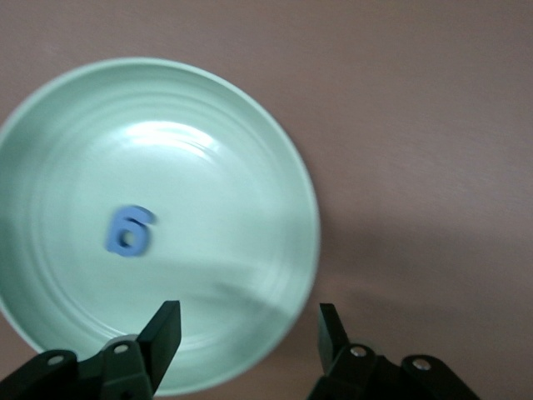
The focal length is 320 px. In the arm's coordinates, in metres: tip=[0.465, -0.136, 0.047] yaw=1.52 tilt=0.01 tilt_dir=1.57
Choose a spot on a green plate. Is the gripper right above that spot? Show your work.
Green plate: at (160, 137)
Going straight down, the gripper lands at: (252, 292)
Error right in the image ≈ -0.056 m
Error up in the image ≈ 0.101 m
Image right, in the arm's axes = (cos(yaw), sin(yaw)) = (cos(1.52), sin(1.52)) = (0.051, 0.999)
Image up, in the arm's axes = (-sin(yaw), cos(yaw)) = (-0.999, 0.051)
Move = error right × image right + error up × image up = -0.056 × (0.051, 0.999) + 0.101 × (-0.999, 0.051) = (-0.104, -0.051) m
New position = tip + move = (0.465, -0.136) + (-0.104, -0.051) = (0.361, -0.187) m
Length of the move = √((-0.104)² + (-0.051)²) = 0.116 m
Lined up (within 0.02 m)? 0.116 ≥ 0.02, so no
